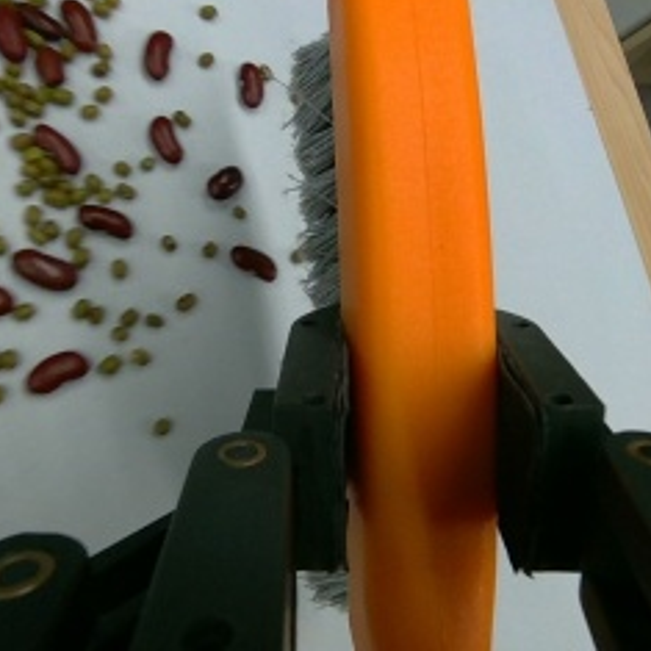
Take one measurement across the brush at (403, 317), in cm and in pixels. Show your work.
Real span ~ 2.2 cm
Edges: (342, 320), (495, 314)
Span in pixels = sqrt((495 - 342)**2 + (320 - 314)**2) = 153 px
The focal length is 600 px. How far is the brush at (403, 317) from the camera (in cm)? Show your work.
Distance = focal length * real span / span in pixels = 600 * 2.2 / 153 = 8.6 cm
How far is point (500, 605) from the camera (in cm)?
21.7
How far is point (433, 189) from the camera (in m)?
0.08
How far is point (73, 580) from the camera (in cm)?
5.4
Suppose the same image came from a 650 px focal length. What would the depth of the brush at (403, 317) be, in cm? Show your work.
Distance = focal length * real span / span in pixels = 650 * 2.2 / 153 = 9.3 cm
